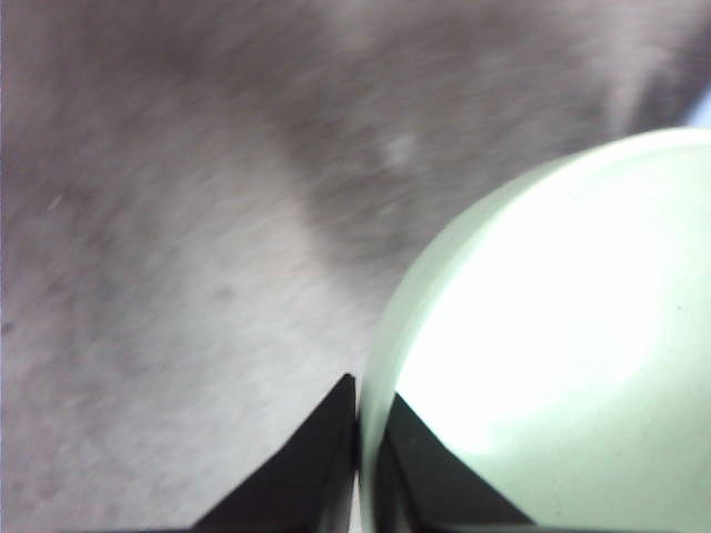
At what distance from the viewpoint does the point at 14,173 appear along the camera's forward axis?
16.8 centimetres

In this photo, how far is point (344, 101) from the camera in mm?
188

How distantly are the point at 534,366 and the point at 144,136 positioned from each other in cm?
15.2

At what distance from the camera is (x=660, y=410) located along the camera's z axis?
16.2 centimetres

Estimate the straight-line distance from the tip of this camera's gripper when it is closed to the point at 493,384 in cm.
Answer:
5.1

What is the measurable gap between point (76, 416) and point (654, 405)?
0.668 feet

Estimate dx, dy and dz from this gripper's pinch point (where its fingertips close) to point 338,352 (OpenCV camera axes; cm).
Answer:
(-1.2, 0.6, 8.6)

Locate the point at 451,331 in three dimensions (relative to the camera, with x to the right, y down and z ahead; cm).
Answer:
(2.5, 1.8, 14.1)

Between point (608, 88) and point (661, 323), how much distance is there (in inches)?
4.23

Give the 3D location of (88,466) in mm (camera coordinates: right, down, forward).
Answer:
(-106, 77, 195)

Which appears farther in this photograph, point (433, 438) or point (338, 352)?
point (338, 352)

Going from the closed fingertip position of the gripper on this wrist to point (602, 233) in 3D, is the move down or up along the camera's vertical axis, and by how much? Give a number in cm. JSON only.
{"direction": "up", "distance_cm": 3.8}

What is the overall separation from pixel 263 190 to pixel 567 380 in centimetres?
12.4

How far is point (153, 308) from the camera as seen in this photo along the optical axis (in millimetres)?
188

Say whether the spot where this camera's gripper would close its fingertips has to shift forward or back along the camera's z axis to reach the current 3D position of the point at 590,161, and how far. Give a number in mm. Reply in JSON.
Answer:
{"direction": "back", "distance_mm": 32}

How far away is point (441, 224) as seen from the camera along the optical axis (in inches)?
8.14

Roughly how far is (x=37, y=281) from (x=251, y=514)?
14.9cm

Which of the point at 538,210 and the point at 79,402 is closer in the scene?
the point at 538,210

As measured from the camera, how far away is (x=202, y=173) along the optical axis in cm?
18.2

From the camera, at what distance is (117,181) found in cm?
17.6

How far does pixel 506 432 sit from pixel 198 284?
0.394ft

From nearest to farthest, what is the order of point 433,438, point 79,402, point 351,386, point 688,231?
point 433,438 < point 351,386 < point 688,231 < point 79,402

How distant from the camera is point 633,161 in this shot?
108mm

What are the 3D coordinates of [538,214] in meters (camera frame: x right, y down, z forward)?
(0.041, -0.012, 0.119)

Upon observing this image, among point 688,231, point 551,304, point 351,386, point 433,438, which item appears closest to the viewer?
point 433,438

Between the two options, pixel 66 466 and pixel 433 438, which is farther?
pixel 66 466

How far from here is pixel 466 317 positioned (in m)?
0.14
